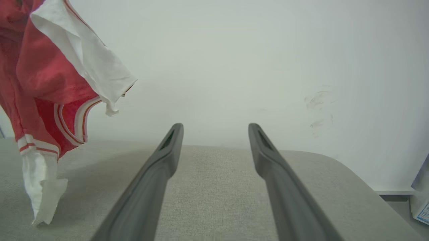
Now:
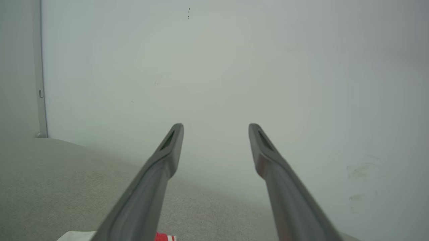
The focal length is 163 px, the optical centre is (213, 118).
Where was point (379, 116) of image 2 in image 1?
[327, 47]
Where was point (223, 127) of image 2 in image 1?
[189, 86]
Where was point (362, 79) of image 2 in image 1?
[308, 13]
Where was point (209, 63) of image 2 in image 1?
[161, 20]
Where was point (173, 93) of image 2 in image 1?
[130, 61]
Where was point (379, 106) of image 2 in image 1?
[325, 37]
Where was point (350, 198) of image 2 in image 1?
[311, 126]
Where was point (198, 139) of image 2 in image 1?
[168, 103]
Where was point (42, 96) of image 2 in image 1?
out of view
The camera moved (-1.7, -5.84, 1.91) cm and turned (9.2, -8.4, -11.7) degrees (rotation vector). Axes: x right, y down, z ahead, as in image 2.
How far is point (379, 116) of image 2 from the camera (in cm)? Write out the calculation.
Match in image 1: (327, 47)
Lens distortion: too large to triangulate
Depth ≈ 45.9 cm
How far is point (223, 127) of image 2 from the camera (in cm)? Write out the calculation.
Match in image 1: (189, 86)
Lens distortion: small
Without the rotation = (189, 86) rotated by (-9.2, 8.4, 11.7) degrees = (217, 111)
Parallax in y = 111 - 127 = -16 px
Pixels from centre = 111 - 118 = -7 px
Depth = (focal length · move down - pixels from centre · move ahead) / parallax = (163 · (-5.84) - (-7) · 1.91) / (-16) = (-951.92 - (-13.37)) / (-16) = -938.55 / (-16) = 58.7 cm
